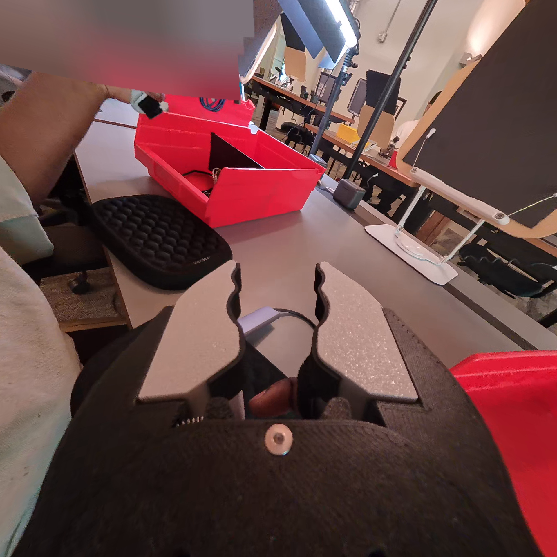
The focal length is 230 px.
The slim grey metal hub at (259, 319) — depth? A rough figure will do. Approximately 24 centimeters.
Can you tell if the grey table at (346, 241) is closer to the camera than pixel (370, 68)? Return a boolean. true
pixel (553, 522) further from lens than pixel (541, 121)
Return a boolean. false
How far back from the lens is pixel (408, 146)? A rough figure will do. Depth: 55 centimeters.
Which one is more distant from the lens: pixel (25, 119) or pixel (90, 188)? It's pixel (90, 188).
